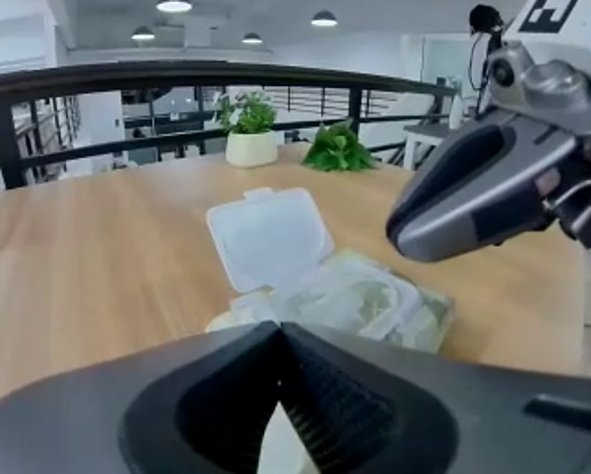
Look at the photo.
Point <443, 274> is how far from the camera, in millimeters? 302 mm
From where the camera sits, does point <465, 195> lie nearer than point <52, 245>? yes
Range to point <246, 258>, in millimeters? 179 mm
